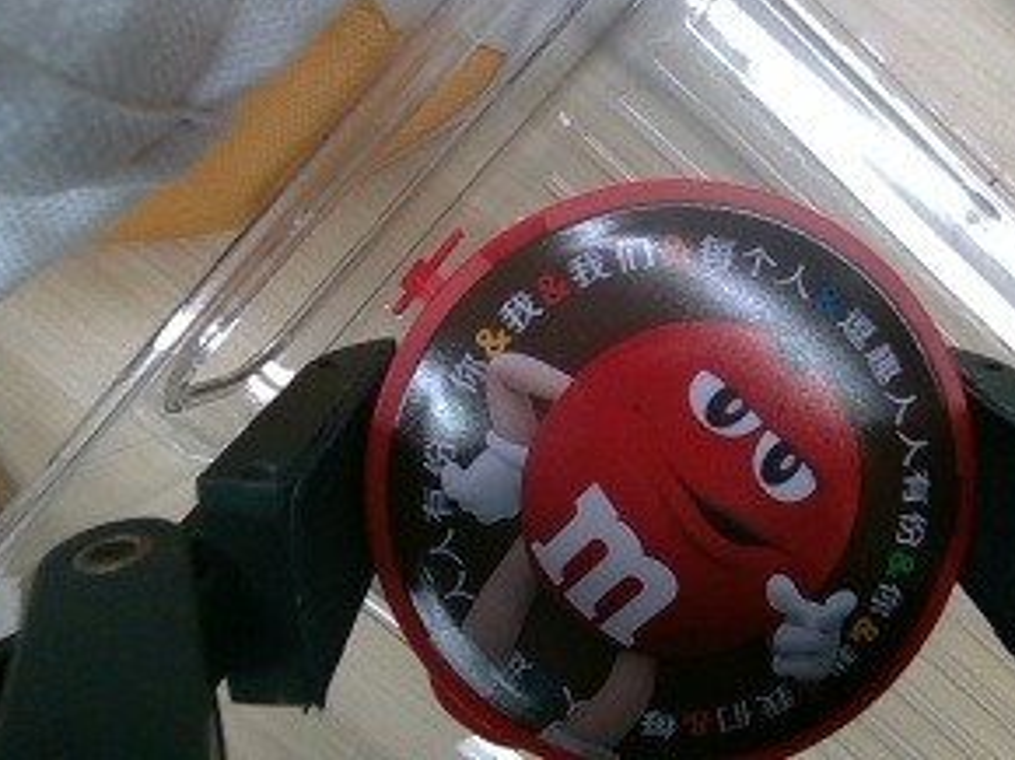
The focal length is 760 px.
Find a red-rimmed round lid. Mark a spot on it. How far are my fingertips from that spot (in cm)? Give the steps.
Where the fingertips would meet: pixel (639, 397), depth: about 11.2 cm
Red-rimmed round lid: pixel (670, 436), depth: about 6.9 cm
Ahead = object depth - fingertip depth = 6.9 - 11.2 = -4.3 cm
Right of the fingertips: about -0.1 cm
Down from the fingertips: about 0.0 cm
Straight-line distance = sqrt(ahead^2 + right^2 + down^2) = sqrt((-4.3)^2 + (-0.1)^2 + 0.0^2) = 4.3 cm
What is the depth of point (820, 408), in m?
0.069
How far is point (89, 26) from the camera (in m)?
0.047
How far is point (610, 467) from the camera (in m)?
0.070
